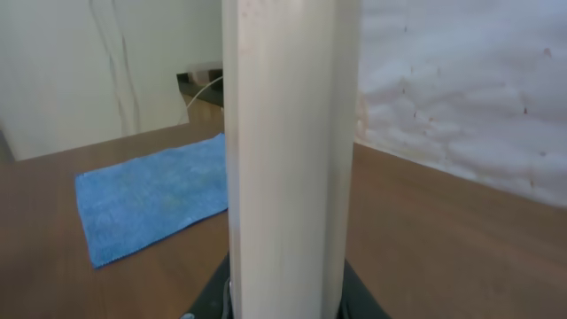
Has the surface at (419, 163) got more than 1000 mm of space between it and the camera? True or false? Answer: false
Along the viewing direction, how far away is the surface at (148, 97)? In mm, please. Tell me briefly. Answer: That's 1537 mm.
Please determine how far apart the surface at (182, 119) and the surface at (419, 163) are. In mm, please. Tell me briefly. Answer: Around 1454 mm, point to point.
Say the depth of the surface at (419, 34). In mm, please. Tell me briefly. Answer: It's about 454 mm away.
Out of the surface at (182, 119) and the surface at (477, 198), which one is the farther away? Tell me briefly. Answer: The farther one is the surface at (182, 119).
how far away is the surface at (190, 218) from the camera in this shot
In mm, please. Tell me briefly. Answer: Its depth is about 389 mm.
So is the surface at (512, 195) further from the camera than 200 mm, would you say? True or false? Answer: true
